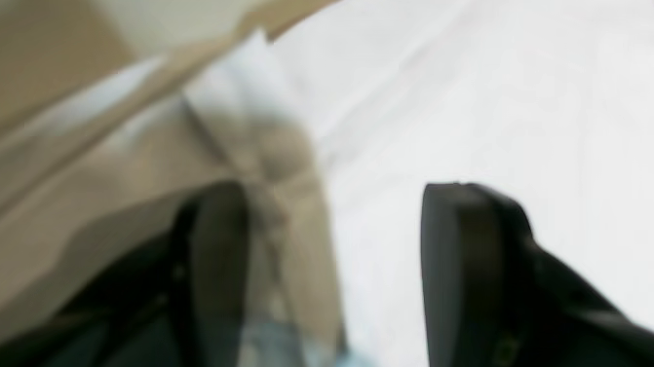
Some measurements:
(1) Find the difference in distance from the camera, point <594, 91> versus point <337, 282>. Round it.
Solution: 0.10 meters
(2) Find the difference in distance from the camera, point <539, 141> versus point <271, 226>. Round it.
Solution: 0.07 meters
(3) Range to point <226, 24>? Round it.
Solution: 0.15 meters
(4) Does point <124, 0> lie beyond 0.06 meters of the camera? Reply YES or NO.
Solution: YES
